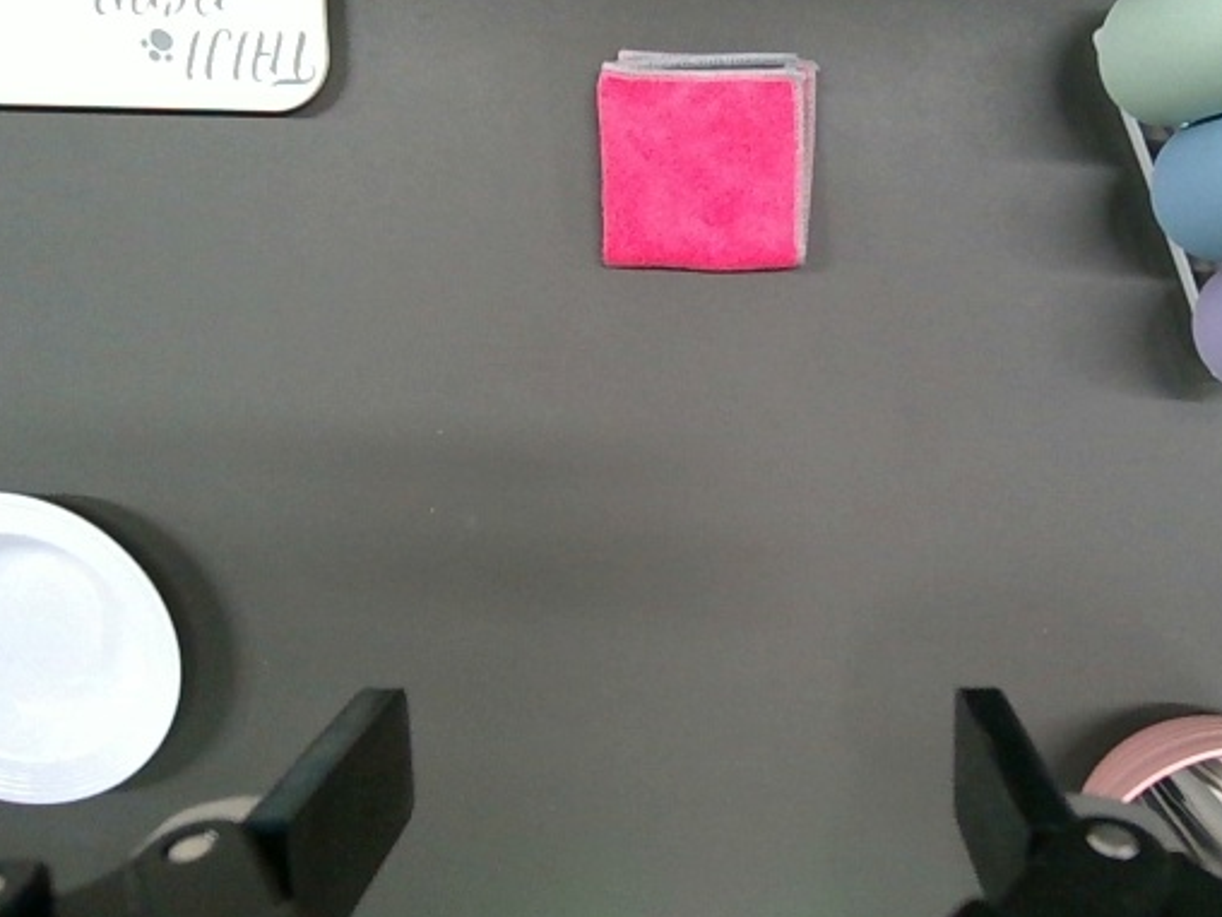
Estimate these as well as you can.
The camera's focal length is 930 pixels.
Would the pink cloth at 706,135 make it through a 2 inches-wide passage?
no

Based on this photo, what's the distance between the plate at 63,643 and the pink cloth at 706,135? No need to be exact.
around 55 centimetres

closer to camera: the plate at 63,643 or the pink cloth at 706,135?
the pink cloth

